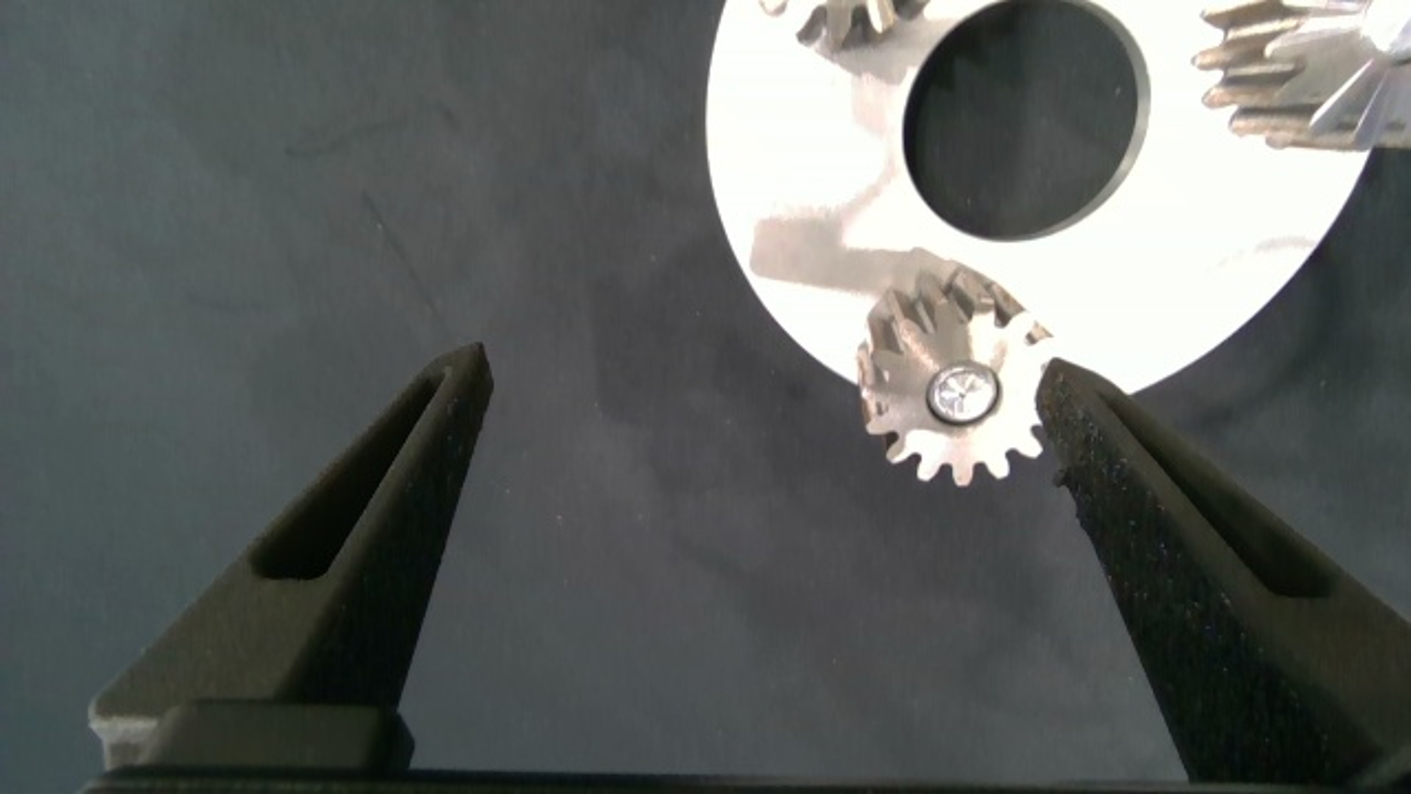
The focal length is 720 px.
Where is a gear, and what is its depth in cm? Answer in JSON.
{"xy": [957, 349], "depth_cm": 14.7}
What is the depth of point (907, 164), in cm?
16.5
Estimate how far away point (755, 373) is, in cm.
19.0
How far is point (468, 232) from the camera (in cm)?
18.7
